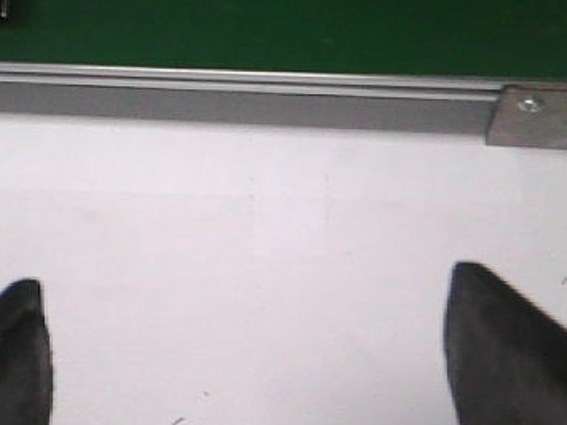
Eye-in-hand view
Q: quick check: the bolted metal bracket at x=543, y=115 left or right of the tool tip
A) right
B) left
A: A
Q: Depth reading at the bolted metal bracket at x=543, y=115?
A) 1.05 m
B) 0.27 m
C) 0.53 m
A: B
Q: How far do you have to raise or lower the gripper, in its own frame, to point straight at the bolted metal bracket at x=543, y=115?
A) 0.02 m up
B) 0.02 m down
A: B
